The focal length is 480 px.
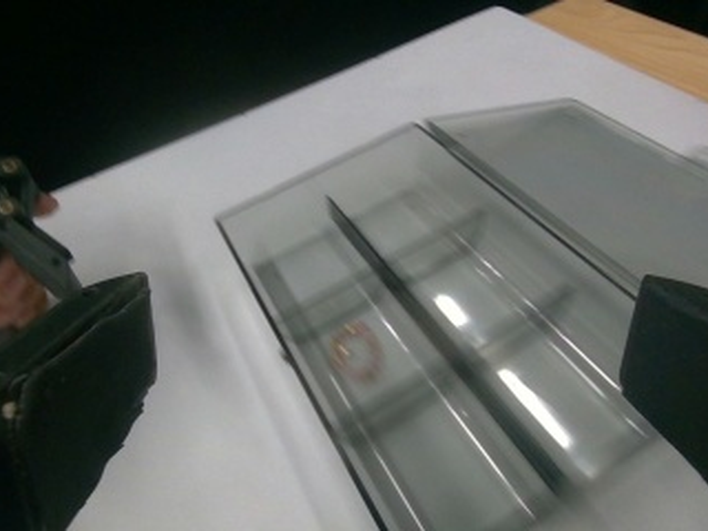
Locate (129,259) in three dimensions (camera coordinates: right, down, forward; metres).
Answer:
(-0.139, -0.003, 0.293)

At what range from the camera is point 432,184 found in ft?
0.94

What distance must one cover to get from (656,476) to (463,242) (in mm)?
129

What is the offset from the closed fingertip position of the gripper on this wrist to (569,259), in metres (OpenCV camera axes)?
(0.084, -0.009, 0.089)

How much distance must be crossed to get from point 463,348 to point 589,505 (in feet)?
0.24

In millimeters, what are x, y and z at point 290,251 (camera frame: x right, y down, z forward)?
(-36, -8, 275)

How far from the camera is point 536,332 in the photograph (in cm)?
22.3

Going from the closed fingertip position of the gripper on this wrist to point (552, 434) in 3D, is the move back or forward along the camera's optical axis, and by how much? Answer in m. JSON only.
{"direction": "forward", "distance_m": 0.082}

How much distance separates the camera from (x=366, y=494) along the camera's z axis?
7.35 inches

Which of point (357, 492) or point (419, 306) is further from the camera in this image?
point (419, 306)

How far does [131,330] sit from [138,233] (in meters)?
0.26

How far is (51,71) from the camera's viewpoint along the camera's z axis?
0.36 metres

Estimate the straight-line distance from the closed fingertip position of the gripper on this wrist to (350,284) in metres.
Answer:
0.14

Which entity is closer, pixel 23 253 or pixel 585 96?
pixel 23 253

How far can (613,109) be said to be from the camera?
317mm

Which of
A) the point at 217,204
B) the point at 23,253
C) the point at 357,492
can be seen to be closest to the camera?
the point at 23,253

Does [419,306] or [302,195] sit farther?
[302,195]

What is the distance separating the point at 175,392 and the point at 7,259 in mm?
95

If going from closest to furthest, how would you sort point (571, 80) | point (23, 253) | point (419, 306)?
1. point (23, 253)
2. point (419, 306)
3. point (571, 80)

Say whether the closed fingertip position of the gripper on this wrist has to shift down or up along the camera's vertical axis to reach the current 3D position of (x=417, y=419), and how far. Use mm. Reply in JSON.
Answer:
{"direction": "down", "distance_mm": 59}

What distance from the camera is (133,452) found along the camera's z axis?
215 mm

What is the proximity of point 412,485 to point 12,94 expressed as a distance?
1.265 ft

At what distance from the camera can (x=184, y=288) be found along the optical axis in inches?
10.73

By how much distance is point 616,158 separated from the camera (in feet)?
0.94

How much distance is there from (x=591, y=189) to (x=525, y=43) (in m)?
0.17

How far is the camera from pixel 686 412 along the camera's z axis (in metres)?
0.08

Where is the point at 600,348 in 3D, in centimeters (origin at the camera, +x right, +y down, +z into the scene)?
(10.8, 3.6, 21.4)
